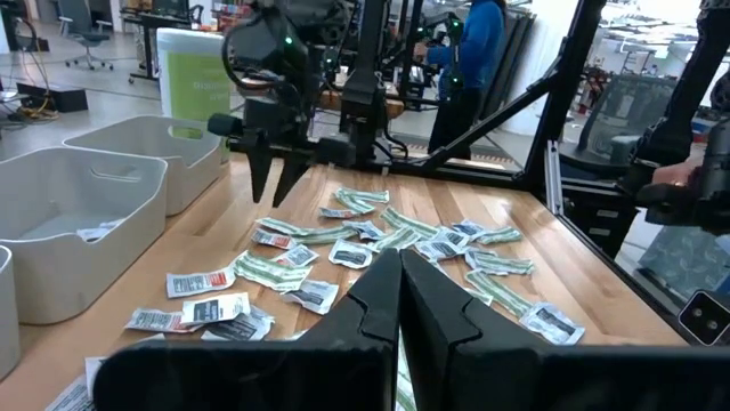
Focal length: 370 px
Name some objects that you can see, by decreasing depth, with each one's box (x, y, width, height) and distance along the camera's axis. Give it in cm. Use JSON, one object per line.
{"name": "white green container", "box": [156, 29, 76, 109], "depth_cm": 59.5}
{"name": "small white packet", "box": [453, 219, 35, 22], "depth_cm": 55.5}
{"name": "small white packet", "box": [319, 208, 40, 11], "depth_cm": 54.1}
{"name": "small white packet", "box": [430, 227, 40, 22], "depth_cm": 52.0}
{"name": "small white packet", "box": [342, 220, 44, 21], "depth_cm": 51.1}
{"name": "small white packet", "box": [415, 241, 48, 19], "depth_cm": 48.3}
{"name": "small white packet", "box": [252, 228, 45, 22], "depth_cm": 45.5}
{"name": "small white packet", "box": [328, 239, 45, 30], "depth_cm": 44.5}
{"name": "small white packet", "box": [270, 244, 49, 24], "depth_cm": 43.0}
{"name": "small white packet", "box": [519, 303, 66, 43], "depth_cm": 38.4}
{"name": "small white packet", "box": [282, 280, 57, 35], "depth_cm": 36.6}
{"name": "small white packet", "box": [167, 267, 69, 31], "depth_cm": 36.1}
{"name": "small white packet", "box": [181, 292, 70, 33], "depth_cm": 32.9}
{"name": "small white packet", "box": [201, 305, 74, 36], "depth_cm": 31.7}
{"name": "small white packet", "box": [125, 308, 75, 25], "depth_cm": 30.8}
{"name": "small white packet", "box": [84, 356, 23, 42], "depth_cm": 26.0}

